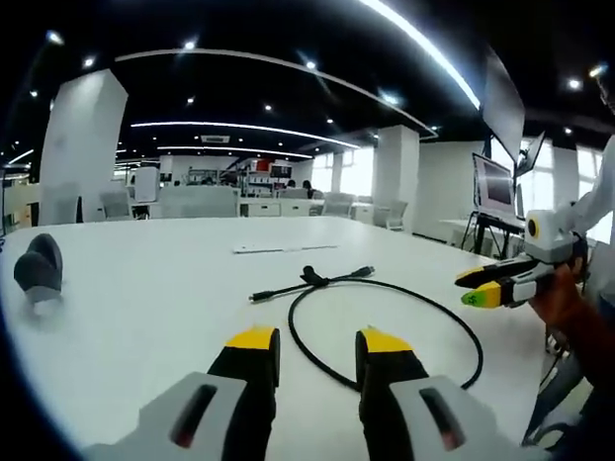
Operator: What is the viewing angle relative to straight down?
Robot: 79°.
